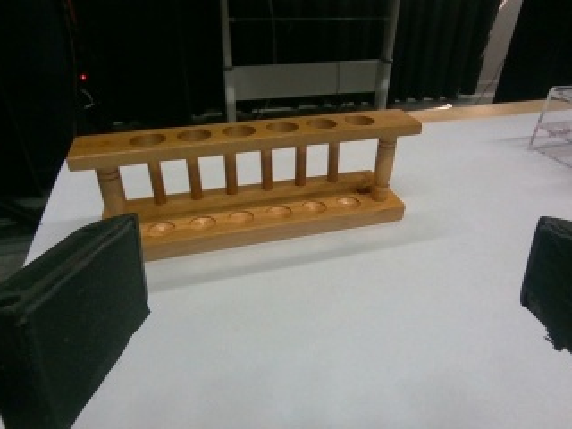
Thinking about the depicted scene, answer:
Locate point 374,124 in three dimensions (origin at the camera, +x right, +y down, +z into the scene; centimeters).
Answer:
(6.5, -6.6, 28.2)

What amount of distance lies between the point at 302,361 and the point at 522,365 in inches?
4.83

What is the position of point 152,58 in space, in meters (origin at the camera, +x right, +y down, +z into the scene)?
(-0.550, -0.647, 1.617)

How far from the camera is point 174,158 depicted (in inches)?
9.77

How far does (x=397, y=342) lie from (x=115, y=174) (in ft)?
0.67

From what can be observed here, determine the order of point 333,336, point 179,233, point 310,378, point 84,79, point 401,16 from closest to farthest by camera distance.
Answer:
point 310,378 < point 333,336 < point 179,233 < point 84,79 < point 401,16

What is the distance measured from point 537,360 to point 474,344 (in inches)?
1.33

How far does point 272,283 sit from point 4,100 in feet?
4.10

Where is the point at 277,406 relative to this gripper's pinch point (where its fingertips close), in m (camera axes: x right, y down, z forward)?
(-0.017, 0.088, 0.078)

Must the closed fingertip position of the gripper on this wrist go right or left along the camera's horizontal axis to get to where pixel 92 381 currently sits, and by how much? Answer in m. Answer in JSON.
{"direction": "left", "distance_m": 0.048}

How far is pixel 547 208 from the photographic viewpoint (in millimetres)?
349

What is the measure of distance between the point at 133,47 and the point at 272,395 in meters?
1.79

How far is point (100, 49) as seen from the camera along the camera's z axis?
179.3 cm

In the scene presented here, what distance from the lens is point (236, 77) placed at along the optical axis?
1.73 meters

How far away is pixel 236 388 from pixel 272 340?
35 millimetres

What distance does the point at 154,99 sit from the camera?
68.14 inches

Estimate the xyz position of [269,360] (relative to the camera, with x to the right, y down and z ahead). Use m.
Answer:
(-0.009, 0.080, 0.214)

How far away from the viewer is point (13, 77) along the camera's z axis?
1.15m

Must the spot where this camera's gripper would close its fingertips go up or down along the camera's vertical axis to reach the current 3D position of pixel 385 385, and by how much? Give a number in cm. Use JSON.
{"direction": "down", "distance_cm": 8.2}

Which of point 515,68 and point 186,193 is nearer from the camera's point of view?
point 186,193

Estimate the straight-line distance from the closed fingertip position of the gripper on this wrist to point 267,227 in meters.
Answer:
0.19

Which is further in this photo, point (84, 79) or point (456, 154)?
point (84, 79)

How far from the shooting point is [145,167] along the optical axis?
0.40m

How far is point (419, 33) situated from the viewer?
2244mm

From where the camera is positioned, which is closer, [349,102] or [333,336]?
[333,336]

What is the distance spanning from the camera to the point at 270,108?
7.515 ft

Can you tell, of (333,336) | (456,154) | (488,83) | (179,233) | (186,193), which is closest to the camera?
(333,336)
